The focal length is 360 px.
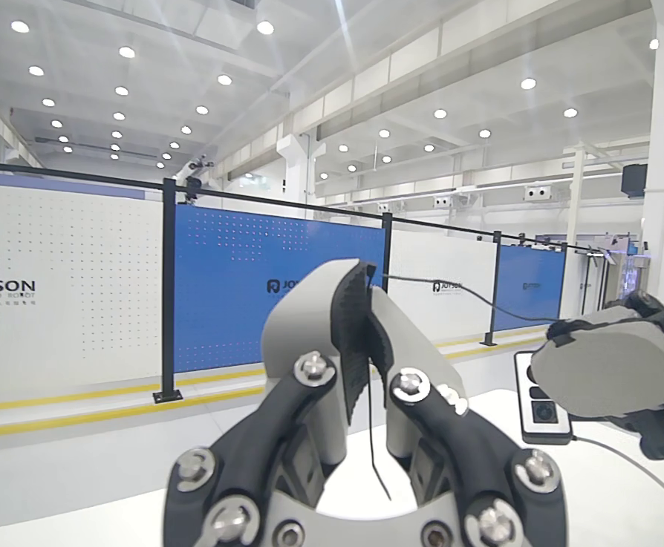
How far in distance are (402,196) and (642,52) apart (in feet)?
14.37

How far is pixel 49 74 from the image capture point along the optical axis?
5677 mm

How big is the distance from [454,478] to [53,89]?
8.08 m

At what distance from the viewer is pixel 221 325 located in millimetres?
2027

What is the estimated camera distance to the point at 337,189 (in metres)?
7.95

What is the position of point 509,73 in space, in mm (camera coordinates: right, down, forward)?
(2607, -2982, 5095)

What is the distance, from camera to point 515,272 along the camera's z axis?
331.3cm

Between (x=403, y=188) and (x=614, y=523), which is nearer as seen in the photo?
(x=614, y=523)

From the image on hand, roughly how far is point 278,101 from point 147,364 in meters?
6.08

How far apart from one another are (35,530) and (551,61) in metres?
6.44

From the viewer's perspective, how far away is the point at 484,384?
2605 mm

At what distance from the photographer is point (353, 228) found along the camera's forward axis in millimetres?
2357

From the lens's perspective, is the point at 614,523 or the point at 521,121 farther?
the point at 521,121

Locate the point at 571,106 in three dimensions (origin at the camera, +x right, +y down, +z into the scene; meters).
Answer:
(3.823, -2.699, 5.392)

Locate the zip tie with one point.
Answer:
[370,417]

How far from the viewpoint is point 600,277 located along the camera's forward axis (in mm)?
4092

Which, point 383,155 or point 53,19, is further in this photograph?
point 383,155

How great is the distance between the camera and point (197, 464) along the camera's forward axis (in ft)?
0.26
